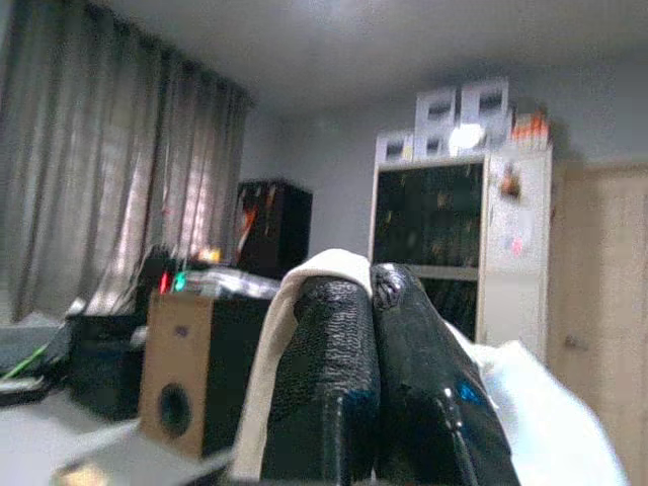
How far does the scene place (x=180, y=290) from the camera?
3.296 feet

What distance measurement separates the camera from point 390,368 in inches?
2.55

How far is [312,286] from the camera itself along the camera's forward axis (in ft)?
0.271

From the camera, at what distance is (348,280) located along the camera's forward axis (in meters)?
0.083

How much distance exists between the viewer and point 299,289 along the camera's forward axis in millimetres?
86

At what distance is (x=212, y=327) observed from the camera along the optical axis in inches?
36.66

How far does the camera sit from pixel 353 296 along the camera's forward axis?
0.252 feet
